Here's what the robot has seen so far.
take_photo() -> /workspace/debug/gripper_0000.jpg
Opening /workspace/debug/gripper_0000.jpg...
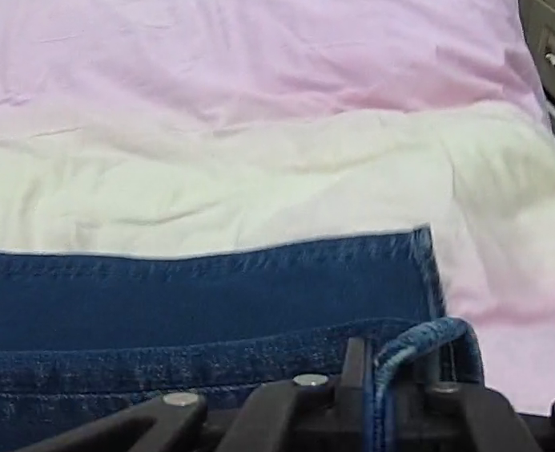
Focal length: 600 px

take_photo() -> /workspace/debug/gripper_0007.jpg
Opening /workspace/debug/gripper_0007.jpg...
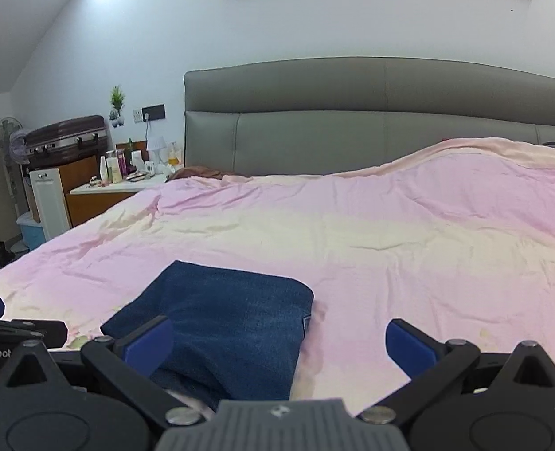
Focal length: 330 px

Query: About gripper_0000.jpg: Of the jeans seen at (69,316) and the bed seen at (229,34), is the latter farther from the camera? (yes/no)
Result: Yes.
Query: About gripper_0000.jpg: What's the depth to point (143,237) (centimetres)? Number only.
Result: 49.2
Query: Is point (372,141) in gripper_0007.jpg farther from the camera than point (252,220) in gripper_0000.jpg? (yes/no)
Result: Yes.
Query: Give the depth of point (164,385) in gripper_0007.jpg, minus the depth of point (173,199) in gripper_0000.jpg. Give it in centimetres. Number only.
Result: -16.0
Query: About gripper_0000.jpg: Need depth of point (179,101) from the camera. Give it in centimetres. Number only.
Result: 61.2
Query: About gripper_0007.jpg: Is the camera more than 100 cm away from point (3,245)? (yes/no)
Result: Yes.
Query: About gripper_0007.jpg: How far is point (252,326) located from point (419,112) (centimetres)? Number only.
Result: 112.6
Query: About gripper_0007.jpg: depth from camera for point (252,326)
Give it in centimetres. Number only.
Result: 45.3
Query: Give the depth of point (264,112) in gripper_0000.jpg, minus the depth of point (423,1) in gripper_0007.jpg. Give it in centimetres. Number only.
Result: -53.5
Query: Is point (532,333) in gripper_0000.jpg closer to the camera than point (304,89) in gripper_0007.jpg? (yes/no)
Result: Yes.
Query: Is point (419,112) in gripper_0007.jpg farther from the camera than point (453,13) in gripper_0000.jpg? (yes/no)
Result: Yes.
